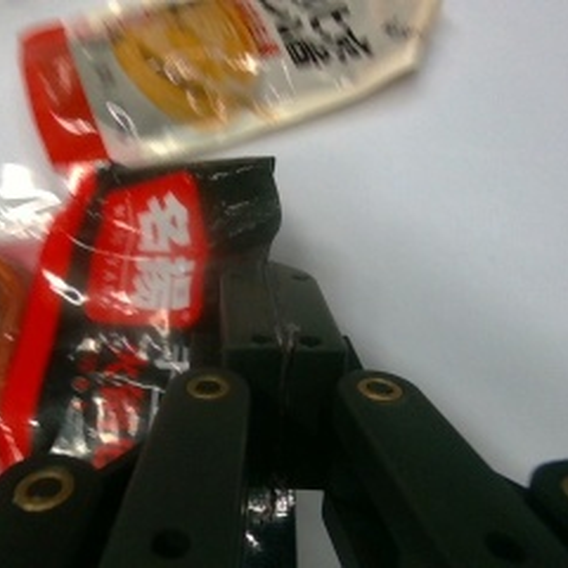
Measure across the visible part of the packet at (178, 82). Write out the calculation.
True size ~ 13.0 cm
Opposite edges: (27, 82), (389, 82)
Size in pixels = 389 - 27 = 362 px
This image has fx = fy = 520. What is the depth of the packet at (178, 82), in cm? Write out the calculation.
Depth = focal length * true size / size in pixels = 520 * 13.0 / 362 = 18.7 cm
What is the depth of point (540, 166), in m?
0.170
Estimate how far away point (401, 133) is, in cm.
18.2
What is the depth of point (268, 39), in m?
0.188
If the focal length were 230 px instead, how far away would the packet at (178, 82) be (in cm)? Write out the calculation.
Depth = focal length * true size / size in pixels = 230 * 13.0 / 362 = 8.3 cm
